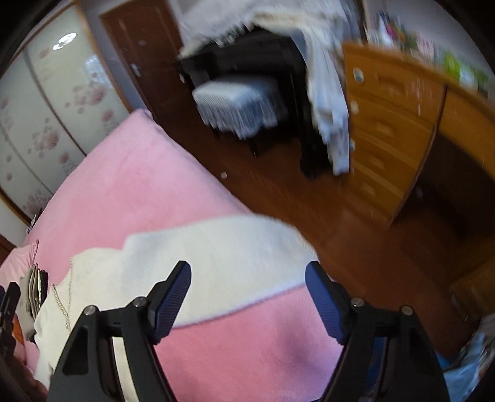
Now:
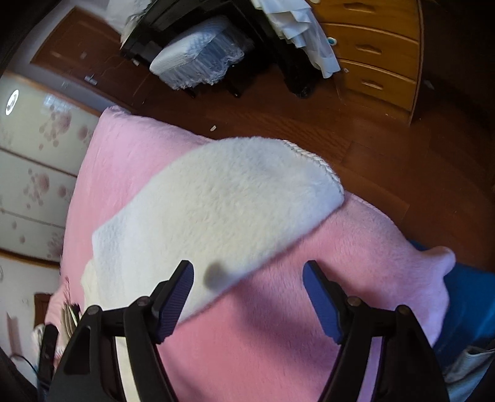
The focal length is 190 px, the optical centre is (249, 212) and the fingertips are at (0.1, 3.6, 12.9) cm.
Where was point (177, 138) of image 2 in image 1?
[223, 197]
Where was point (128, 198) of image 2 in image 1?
[171, 223]
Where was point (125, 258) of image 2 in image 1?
[160, 266]
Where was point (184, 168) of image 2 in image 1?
[232, 226]
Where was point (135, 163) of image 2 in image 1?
[182, 197]
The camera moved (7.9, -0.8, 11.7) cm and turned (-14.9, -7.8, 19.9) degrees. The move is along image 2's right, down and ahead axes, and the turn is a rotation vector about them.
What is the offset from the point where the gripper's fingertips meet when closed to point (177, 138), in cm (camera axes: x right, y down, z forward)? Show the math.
In image 1: (223, 197)
Lens distortion: too large to triangulate
Depth by eye ≈ 24.8 cm
Right of the camera ≈ -10.5 cm
Down from the camera ≈ -10.9 cm
Offset = (right, down, depth) - fingertips = (-10.5, -10.9, 24.8) - (0.1, 3.6, 12.9) = (-10.6, -14.5, 11.9) cm
Between the fingers? no
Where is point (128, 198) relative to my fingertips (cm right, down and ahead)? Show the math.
In image 1: (171, 223)
Lens distortion: too large to triangulate
Depth by eye ≈ 24.4 cm
Right of the camera ≈ -18.1 cm
Down from the camera ≈ -2.2 cm
Offset = (right, down, depth) - fingertips = (-18.1, -2.2, 24.4) - (0.1, 3.6, 12.9) = (-18.2, -5.8, 11.5) cm
Between the fingers? no
